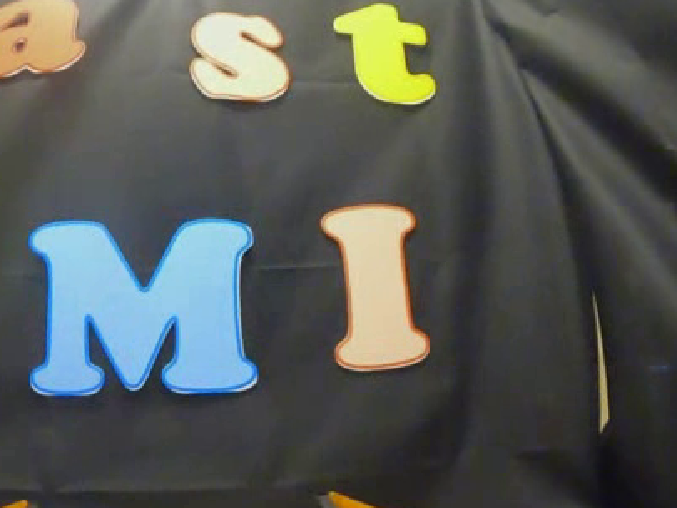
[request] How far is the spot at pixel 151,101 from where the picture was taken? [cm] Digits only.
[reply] 85
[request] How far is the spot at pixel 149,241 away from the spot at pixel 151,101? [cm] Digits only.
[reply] 29
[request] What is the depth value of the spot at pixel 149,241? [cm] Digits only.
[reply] 77
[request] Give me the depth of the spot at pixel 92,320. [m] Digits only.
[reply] 0.71
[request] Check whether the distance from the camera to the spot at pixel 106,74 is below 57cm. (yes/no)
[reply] no
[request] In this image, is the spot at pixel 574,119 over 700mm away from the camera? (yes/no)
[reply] yes
